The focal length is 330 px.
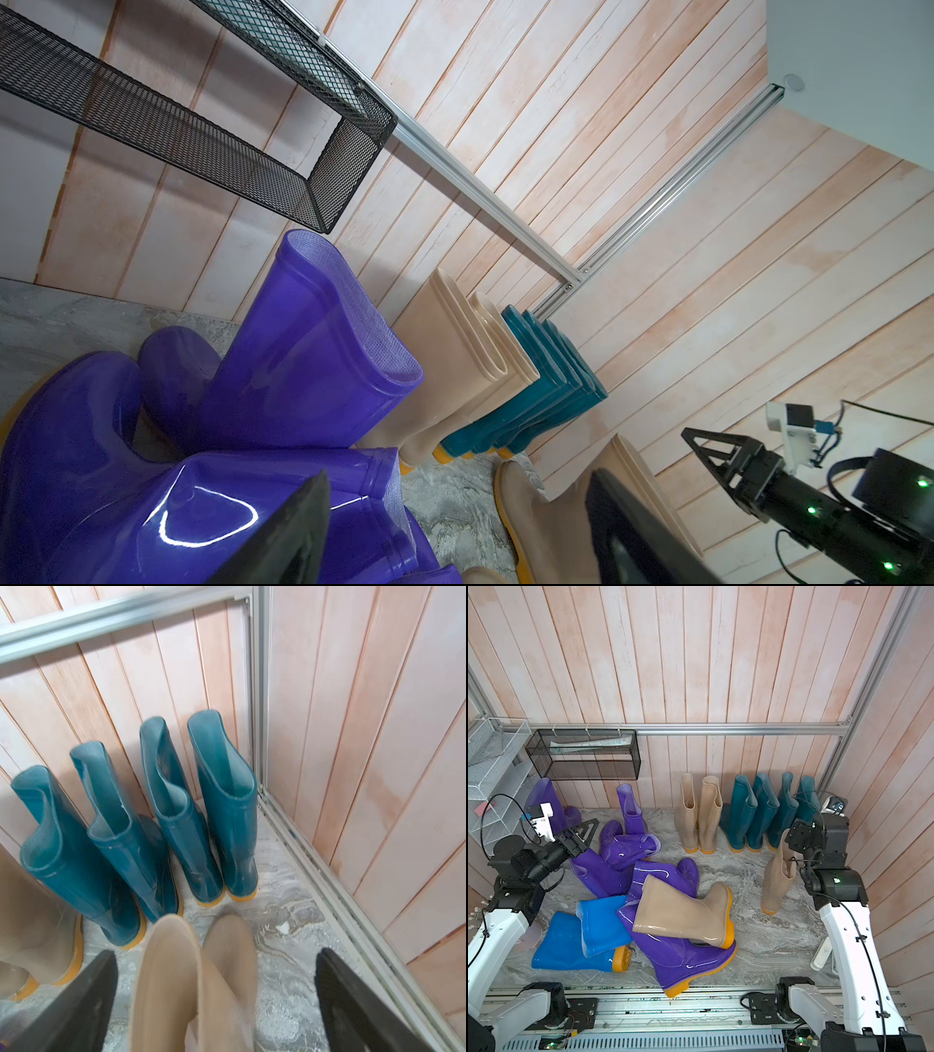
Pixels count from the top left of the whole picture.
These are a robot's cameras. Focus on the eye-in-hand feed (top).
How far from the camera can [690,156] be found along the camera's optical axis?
791 millimetres

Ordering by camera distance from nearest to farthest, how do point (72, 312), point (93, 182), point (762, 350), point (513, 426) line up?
point (93, 182)
point (72, 312)
point (513, 426)
point (762, 350)

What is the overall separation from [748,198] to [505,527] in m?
0.82

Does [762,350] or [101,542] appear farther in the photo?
[762,350]

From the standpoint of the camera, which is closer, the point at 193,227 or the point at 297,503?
the point at 297,503

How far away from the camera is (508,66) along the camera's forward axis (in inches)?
18.37

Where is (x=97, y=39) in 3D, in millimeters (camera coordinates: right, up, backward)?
(-311, 211, -282)

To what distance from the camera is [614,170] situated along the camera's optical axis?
70.9 cm

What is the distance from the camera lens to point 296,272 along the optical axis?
251mm

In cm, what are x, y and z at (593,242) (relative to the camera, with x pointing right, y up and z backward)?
(35.4, 13.8, -85.4)

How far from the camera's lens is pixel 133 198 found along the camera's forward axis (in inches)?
14.10

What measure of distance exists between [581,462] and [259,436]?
0.78m

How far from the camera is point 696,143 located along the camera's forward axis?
774mm

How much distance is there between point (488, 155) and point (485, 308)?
0.25 m

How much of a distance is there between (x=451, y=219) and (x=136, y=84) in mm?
413

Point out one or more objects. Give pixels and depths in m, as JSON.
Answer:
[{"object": "purple boots", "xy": [177, 506], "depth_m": 0.214}]

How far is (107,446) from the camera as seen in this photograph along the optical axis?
23.7 centimetres

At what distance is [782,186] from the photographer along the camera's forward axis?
0.69 meters
